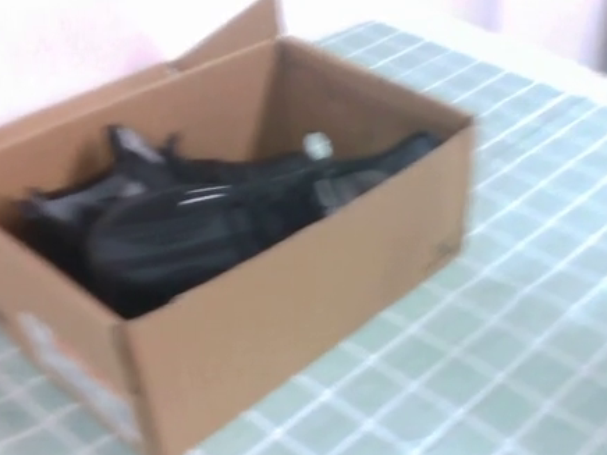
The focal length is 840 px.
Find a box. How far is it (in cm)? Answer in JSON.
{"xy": [170, 374], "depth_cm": 47.5}
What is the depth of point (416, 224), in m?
0.586
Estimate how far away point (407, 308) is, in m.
0.615
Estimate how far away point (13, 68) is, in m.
0.729
